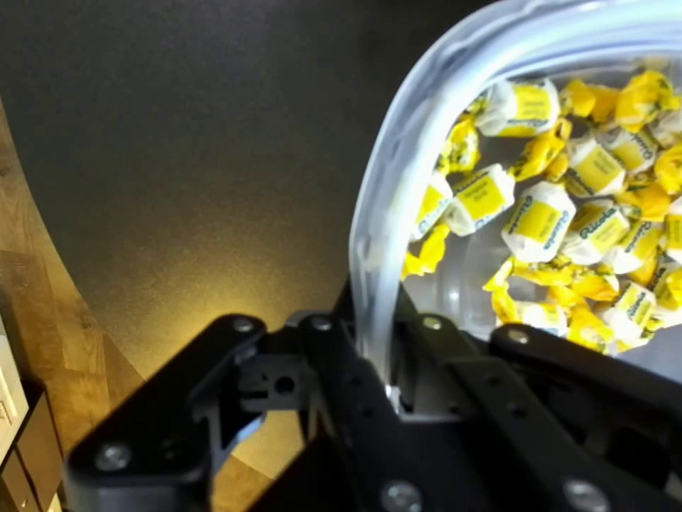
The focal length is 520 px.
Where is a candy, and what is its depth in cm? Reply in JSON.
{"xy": [485, 190], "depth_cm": 18.7}
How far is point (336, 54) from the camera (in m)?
0.246
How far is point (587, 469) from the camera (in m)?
0.076
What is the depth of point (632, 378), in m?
0.105
